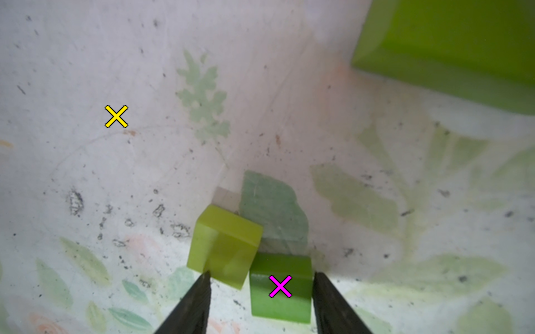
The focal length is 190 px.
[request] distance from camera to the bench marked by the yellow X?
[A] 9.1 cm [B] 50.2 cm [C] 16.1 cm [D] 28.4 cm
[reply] A
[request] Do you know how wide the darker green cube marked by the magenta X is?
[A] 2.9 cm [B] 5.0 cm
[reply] A
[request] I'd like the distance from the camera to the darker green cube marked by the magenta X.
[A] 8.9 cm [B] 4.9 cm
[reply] A
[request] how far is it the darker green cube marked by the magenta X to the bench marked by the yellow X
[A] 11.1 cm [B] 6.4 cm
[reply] A
